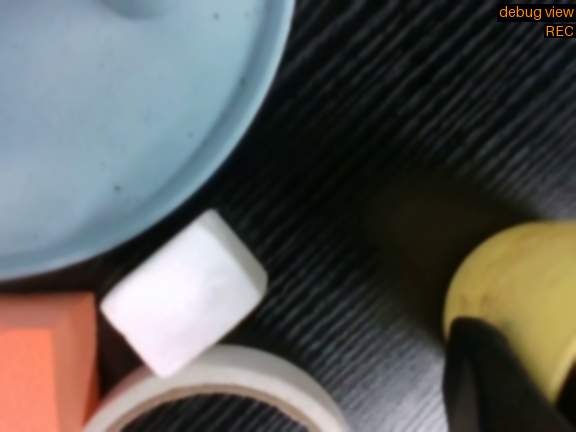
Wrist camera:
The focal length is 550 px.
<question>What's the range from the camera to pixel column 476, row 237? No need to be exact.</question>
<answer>~16 cm</answer>
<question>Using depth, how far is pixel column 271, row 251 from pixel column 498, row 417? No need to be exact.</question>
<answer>~9 cm</answer>
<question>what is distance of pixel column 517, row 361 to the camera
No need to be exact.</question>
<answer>~10 cm</answer>
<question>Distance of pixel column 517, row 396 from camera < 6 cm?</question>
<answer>no</answer>
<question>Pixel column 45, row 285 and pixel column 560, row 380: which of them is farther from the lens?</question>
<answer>pixel column 45, row 285</answer>
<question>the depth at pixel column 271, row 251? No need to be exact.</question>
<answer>~16 cm</answer>
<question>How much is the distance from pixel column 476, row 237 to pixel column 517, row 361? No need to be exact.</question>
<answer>~7 cm</answer>
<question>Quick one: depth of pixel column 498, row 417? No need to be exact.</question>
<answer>~8 cm</answer>
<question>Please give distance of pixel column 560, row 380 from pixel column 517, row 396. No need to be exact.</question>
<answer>~2 cm</answer>
